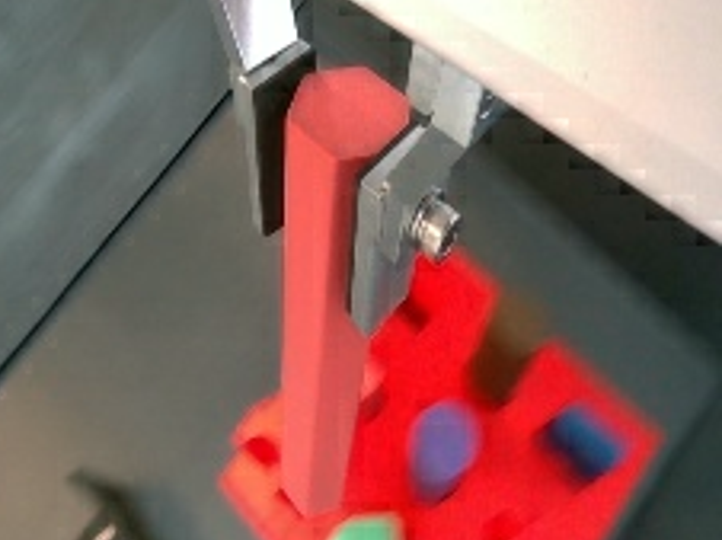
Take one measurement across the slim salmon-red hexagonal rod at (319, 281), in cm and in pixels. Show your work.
Physical span ≈ 14.4 cm
Edges: (284, 483), (356, 68)
Span in the image = √((356 - 284)² + (483 - 68)²) = 421 px
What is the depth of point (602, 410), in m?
0.361
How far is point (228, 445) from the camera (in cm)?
45.7
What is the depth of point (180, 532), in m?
0.446
